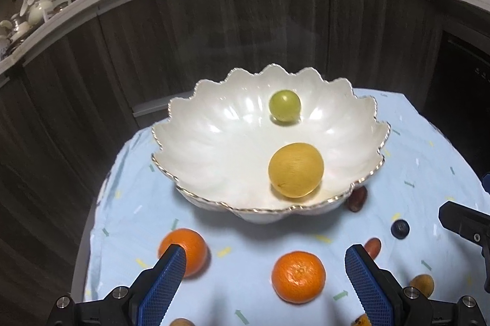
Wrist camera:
Question: Stitching this image onto the right end of a panorama, would the blueberry sit nearer the stitch line than the far edge?
Answer: no

Question: With one ping from a sonar on the camera, would it pick up the echo off the green grape located at column 285, row 102 before the one off the blueberry?
Answer: no

Question: Does the blueberry fail to be farther from the lens than the green grape located at column 285, row 102?
Answer: yes

Question: In a coordinate system for this image where y increases upward, would the green grape located at column 285, row 102 get a higher y value than the lemon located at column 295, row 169?
Answer: yes

Question: To stack the green grape located at column 285, row 102 on top of the blueberry, which way across the picture must the green grape located at column 285, row 102 be moved, right or left?
Answer: right

